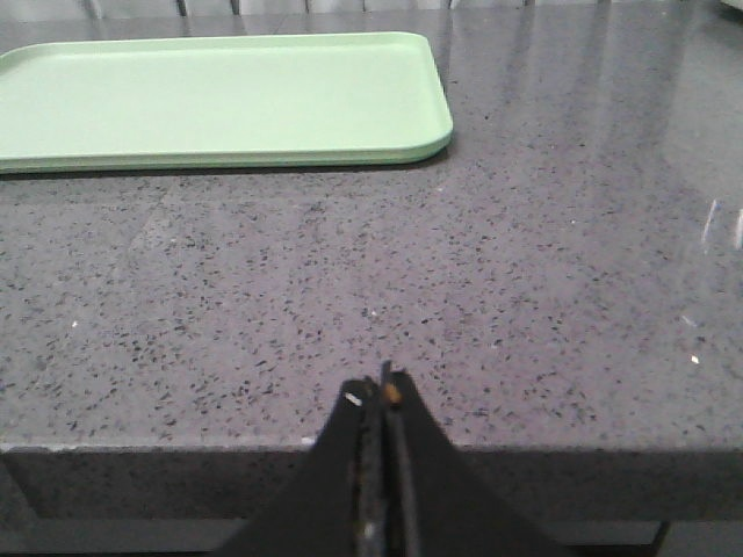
Getting the fingertips onto the tray at (222, 98) requires moving 11 cm to the left, 4 cm up and 34 cm forward.
